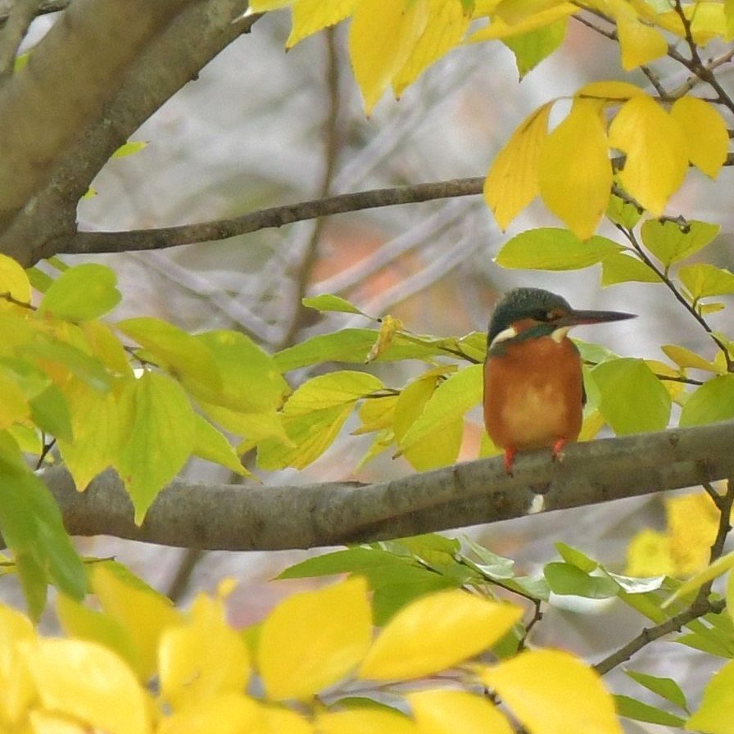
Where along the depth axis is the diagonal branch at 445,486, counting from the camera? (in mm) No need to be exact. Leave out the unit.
1022
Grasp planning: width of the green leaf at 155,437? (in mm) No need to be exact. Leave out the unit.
33
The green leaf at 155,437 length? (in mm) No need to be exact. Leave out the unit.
72
